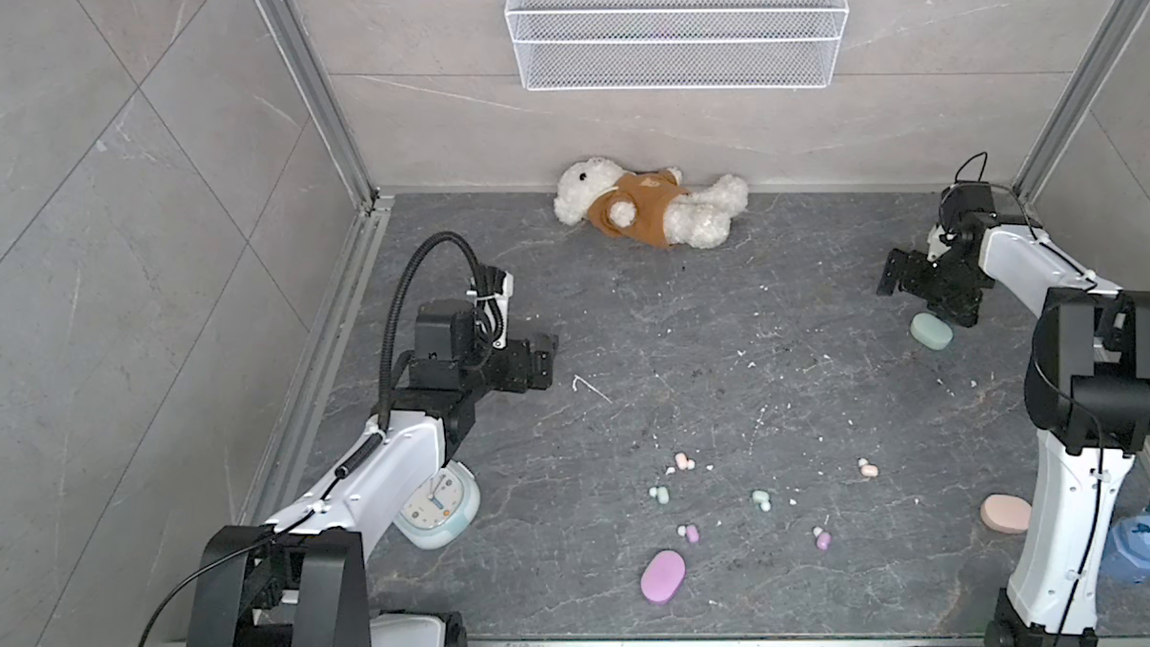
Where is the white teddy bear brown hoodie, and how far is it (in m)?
(654, 204), 1.092 m
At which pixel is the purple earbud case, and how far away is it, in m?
(664, 574), 0.808 m
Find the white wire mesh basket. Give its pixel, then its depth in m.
(677, 33), 0.959 m
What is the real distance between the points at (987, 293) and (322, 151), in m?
1.10
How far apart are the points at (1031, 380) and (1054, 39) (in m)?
0.66
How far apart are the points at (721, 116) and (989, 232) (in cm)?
50.8
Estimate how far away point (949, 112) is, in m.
1.16
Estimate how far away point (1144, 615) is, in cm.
80.3
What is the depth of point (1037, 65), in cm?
108.1
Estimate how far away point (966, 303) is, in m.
0.96
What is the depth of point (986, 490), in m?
0.90
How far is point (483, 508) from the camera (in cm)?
87.6
